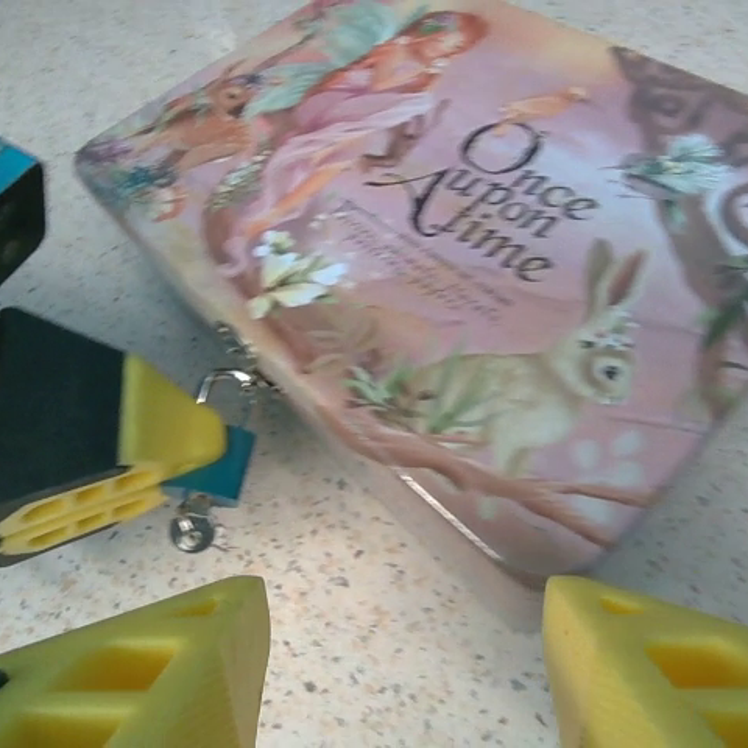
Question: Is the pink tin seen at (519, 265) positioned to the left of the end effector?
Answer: no

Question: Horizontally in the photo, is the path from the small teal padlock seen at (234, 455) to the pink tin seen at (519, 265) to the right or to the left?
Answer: right

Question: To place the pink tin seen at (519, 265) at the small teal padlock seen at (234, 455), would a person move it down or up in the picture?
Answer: down

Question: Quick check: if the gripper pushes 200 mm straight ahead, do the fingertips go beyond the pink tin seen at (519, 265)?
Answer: yes

